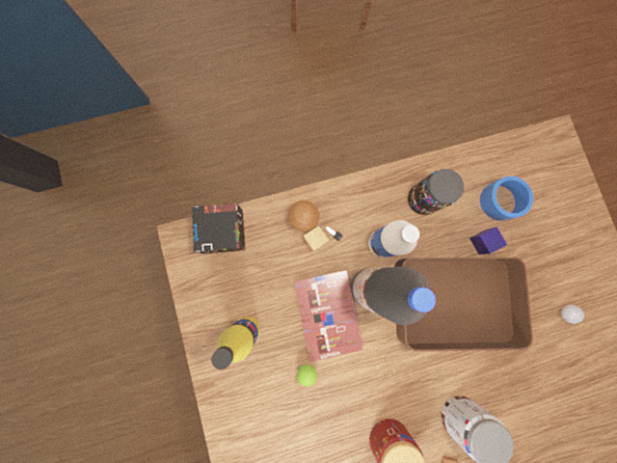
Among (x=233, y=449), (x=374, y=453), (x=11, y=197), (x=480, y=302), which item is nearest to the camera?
(x=374, y=453)

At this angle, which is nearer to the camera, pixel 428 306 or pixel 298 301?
pixel 428 306

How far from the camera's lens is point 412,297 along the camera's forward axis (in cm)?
40.3

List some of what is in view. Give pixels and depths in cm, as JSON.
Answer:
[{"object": "bottle", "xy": [393, 293], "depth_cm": 44.6}, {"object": "jar", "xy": [436, 192], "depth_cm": 61.5}, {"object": "bin", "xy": [471, 305], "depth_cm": 70.9}]

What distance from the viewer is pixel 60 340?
150.5 centimetres

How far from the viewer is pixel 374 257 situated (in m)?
0.720

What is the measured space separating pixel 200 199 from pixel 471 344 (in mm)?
1370

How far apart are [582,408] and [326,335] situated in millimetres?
589

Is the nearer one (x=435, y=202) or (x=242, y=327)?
(x=242, y=327)

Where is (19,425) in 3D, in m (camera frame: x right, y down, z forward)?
(-1.338, 0.900, 1.452)

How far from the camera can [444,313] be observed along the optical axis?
705 mm

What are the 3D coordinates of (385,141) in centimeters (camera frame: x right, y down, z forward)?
(41.2, -48.5, 168.5)

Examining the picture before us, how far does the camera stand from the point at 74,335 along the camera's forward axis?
1.510m

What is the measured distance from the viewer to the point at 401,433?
609mm

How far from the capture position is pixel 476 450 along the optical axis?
56.2 centimetres

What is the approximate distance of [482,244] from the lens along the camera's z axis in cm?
69.4

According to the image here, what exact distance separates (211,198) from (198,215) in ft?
3.342

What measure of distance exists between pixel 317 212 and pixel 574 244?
61.3cm
